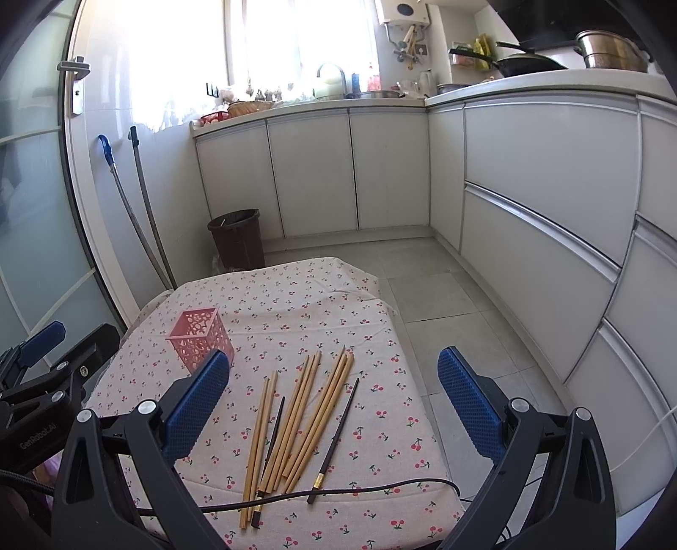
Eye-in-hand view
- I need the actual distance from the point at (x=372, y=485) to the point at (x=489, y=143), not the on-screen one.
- 91.9 cm
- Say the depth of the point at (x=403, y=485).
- 21.7 cm
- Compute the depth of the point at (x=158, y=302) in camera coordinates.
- 65.3 cm
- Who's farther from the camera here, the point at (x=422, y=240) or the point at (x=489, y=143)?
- the point at (x=422, y=240)
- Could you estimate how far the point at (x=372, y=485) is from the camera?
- 22.3 cm
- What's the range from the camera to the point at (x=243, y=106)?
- 110.3 cm
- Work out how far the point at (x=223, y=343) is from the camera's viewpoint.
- 39.5 cm
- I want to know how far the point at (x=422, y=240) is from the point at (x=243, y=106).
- 124.7 cm
